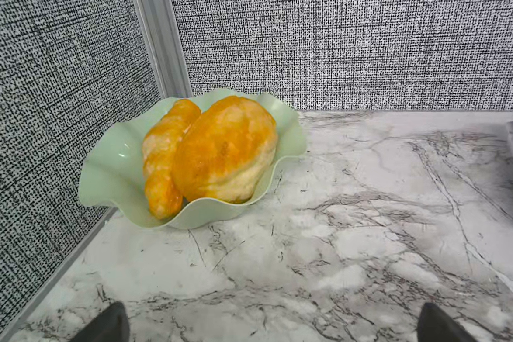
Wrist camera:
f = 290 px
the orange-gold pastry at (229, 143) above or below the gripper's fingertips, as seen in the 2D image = Above
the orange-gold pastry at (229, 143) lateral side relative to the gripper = Left
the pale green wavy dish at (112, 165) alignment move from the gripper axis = Left: 6.3 inches, down: 2.5 inches
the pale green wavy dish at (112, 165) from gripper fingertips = 10.5 inches
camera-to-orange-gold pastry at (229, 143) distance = 9.5 inches
